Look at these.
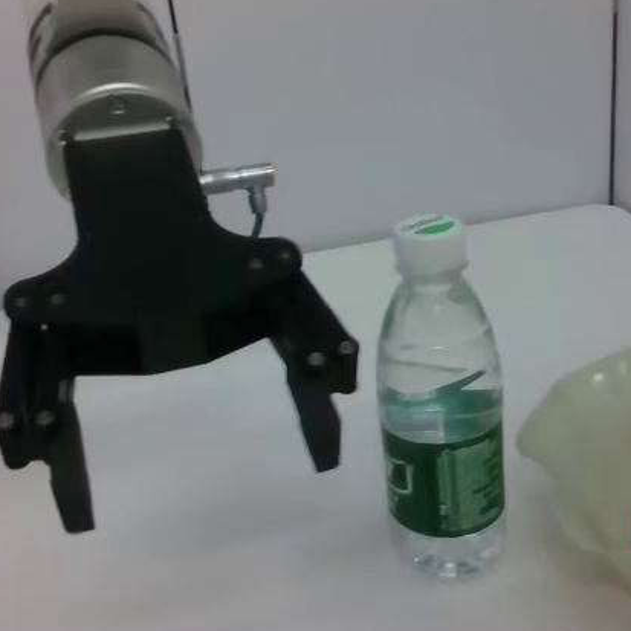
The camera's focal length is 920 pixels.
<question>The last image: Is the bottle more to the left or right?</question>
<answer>right</answer>
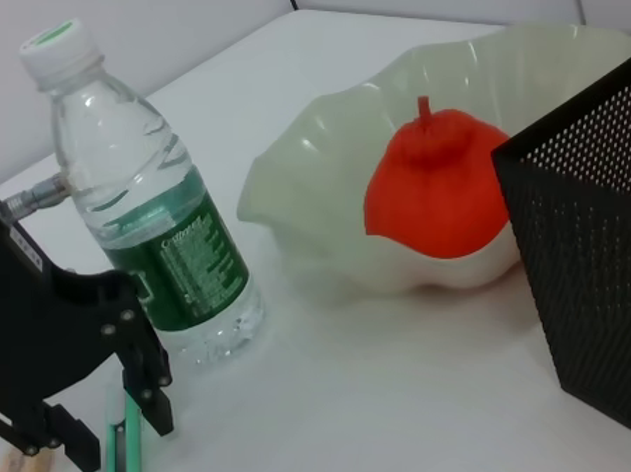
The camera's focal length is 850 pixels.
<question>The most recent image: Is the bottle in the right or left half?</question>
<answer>left</answer>
